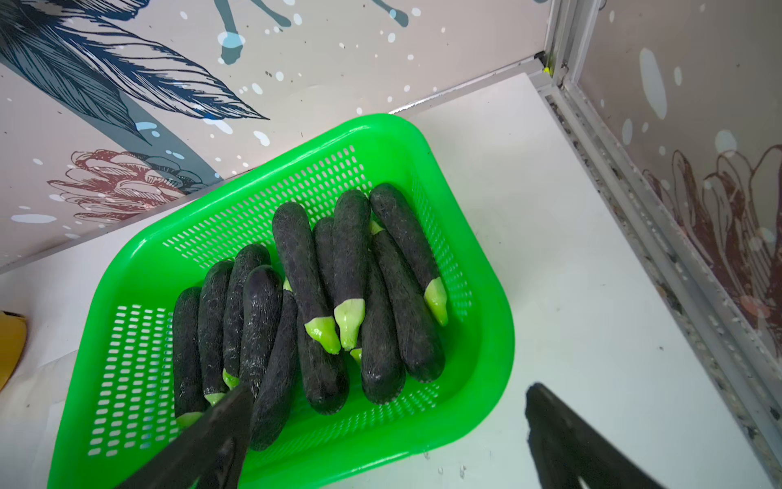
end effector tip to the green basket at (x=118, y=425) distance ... 31.7 cm.
